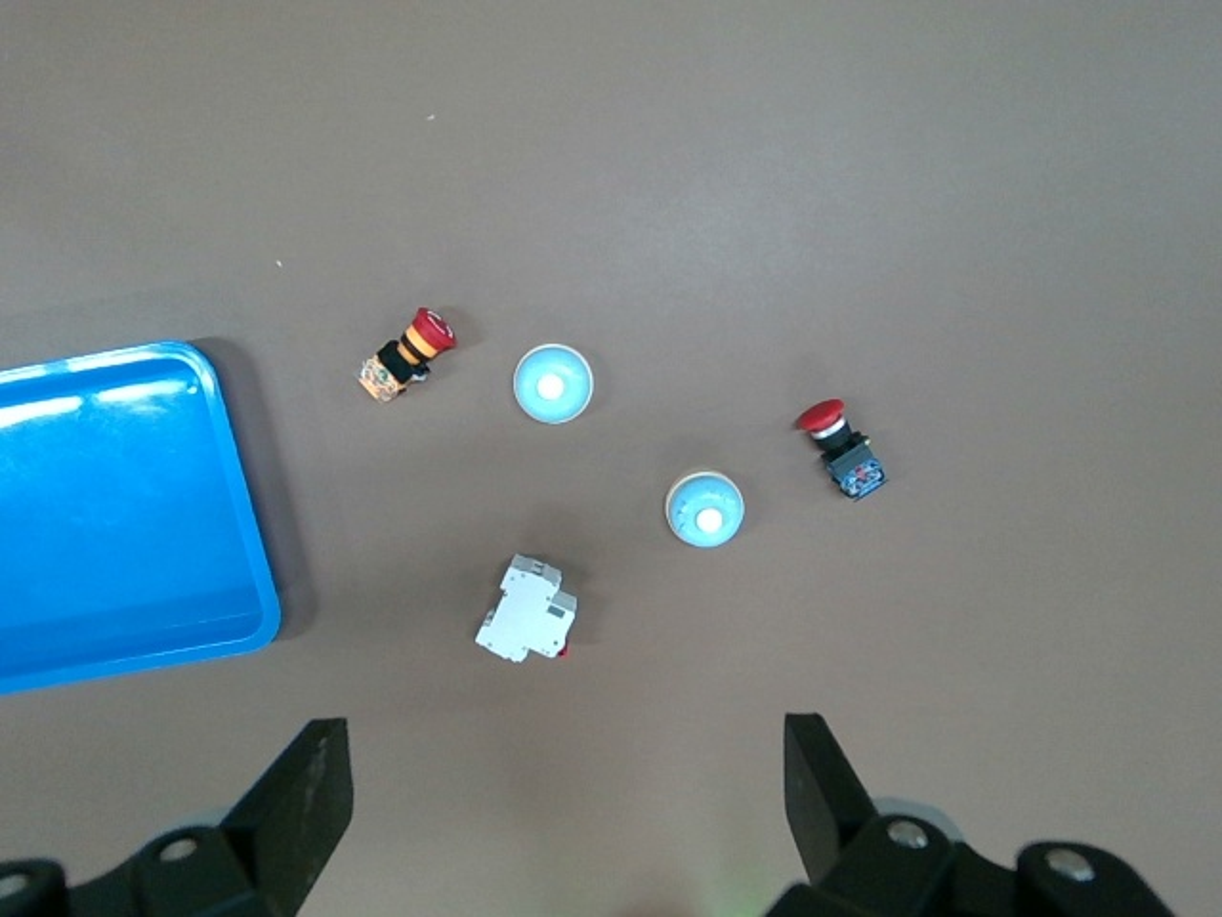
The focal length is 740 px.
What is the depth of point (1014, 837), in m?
0.675
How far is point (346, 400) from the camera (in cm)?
60.7
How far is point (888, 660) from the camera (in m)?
0.644
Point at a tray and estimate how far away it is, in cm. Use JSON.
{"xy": [134, 558], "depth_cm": 63.1}
